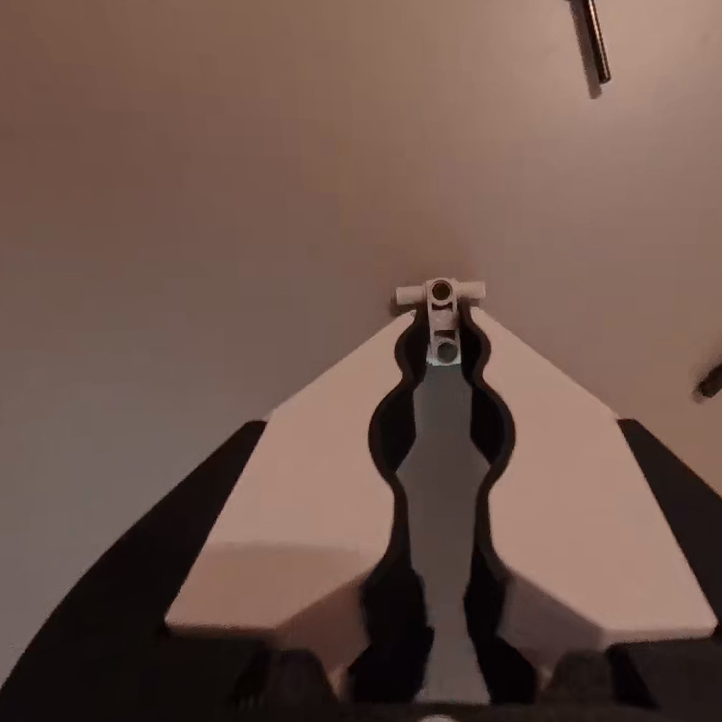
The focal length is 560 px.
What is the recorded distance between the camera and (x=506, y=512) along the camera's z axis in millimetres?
75

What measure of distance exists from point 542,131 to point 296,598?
135mm

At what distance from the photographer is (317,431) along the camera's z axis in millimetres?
93

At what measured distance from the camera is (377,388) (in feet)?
0.33

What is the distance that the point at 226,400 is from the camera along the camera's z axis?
0.544ft

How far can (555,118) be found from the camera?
0.484ft

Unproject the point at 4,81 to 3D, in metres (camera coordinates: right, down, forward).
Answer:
(-0.093, -0.075, 0.167)

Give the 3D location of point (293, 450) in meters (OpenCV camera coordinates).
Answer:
(-0.010, 0.014, 0.090)

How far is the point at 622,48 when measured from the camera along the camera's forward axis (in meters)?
0.14

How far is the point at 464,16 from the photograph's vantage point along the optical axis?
14.9cm

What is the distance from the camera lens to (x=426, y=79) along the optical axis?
0.497ft

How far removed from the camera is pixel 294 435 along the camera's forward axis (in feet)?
0.30

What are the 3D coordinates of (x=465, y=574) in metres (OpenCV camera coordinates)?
(0.032, 0.063, 0.160)
